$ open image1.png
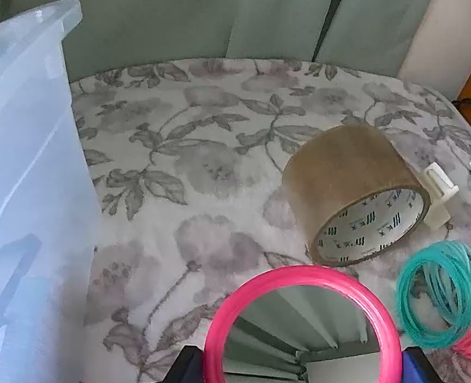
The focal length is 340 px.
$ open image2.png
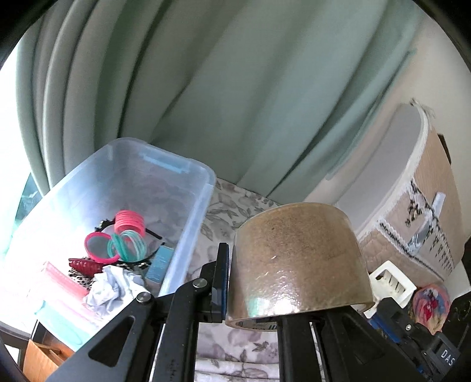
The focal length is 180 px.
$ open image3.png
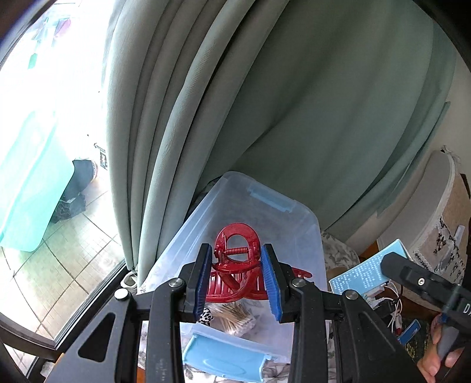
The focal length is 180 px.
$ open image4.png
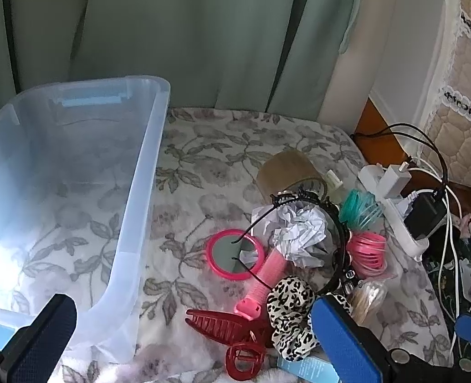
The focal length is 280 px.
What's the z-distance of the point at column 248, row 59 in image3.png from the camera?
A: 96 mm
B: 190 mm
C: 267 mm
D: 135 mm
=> B
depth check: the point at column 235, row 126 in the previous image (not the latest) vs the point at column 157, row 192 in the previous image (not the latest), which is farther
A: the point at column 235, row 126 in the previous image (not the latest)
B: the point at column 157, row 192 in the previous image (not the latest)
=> A
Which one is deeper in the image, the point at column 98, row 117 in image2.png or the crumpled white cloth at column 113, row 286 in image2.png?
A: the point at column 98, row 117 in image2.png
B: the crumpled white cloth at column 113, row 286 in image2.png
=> A
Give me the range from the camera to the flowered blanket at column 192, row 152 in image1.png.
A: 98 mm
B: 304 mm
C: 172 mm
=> B
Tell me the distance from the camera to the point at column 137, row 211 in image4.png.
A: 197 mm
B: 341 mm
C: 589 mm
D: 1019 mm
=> A
